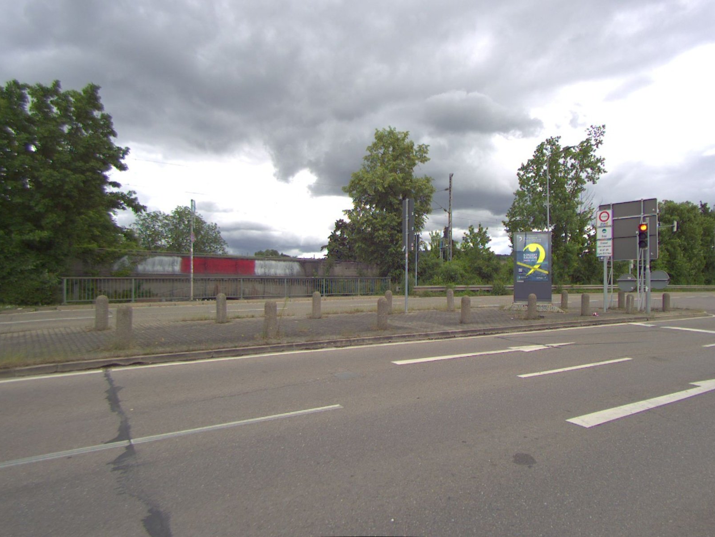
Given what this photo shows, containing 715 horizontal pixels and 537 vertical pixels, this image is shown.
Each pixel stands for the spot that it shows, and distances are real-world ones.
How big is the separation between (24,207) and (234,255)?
41.3 feet

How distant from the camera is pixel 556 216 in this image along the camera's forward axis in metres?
38.9

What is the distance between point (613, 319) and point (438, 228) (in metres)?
37.8

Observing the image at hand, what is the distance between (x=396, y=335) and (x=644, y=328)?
7.17 meters

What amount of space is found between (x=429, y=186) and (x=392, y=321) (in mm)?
18227

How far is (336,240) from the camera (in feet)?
153

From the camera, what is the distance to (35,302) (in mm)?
16865

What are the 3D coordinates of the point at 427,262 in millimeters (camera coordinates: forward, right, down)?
(30951, 4956, -429)

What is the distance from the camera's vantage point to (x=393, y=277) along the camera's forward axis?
2830cm

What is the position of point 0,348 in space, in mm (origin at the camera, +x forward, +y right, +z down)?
(7981, -6282, 1350)

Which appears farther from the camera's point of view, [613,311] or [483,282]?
[483,282]

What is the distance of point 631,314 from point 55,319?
17749mm

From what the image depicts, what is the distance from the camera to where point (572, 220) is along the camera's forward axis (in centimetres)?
3840

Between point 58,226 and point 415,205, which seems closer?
point 58,226

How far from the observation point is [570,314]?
42.9ft

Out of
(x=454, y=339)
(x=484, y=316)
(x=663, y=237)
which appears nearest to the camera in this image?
(x=454, y=339)

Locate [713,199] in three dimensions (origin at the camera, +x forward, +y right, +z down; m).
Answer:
(56.90, 47.45, -8.79)

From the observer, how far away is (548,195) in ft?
122

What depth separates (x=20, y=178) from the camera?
18024 millimetres

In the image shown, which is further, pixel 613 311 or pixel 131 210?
pixel 131 210

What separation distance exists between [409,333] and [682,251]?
2229 inches

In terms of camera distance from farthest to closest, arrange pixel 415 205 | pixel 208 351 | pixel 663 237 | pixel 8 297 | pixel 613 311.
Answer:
pixel 663 237 > pixel 415 205 > pixel 8 297 > pixel 613 311 > pixel 208 351

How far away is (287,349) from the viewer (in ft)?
27.3
